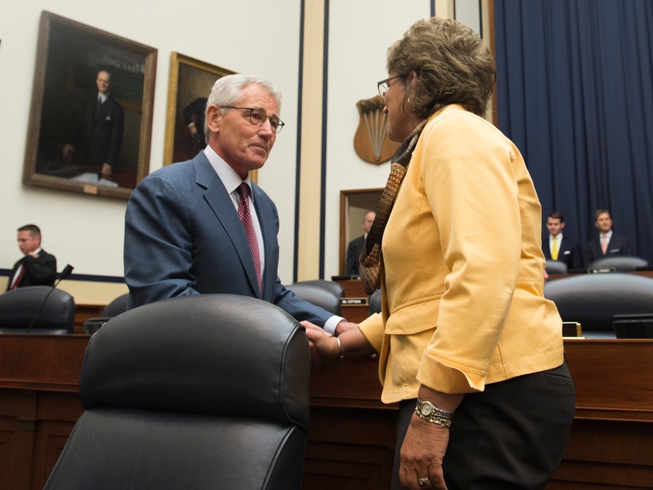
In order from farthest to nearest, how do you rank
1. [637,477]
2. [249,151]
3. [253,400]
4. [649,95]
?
1. [649,95]
2. [249,151]
3. [637,477]
4. [253,400]

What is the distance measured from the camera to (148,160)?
688cm

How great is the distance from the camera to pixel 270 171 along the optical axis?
26.9 feet

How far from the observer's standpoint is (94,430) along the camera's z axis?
3.76ft

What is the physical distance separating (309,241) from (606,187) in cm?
402

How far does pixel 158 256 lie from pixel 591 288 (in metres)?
1.86

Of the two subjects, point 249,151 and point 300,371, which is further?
point 249,151

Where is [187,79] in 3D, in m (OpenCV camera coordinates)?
(-1.57, -1.87, 7.33)

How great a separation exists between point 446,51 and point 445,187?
32cm

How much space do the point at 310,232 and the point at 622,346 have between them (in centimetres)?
716

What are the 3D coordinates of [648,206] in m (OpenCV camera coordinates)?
(4.12, -0.49, 8.42)

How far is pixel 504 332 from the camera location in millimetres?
1135

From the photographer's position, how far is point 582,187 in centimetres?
879

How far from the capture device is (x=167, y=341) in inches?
43.4

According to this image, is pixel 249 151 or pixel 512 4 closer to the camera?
pixel 249 151

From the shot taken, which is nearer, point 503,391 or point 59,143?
point 503,391

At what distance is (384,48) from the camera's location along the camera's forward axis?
845 cm

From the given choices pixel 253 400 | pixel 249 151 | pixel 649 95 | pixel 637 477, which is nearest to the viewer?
pixel 253 400

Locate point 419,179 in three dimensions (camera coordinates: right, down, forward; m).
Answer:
(0.17, -0.12, 1.22)

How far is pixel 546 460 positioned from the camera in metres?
1.12

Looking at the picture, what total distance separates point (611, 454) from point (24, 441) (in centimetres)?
171

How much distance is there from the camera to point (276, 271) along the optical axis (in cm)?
203

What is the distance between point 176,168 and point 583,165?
7.99 m
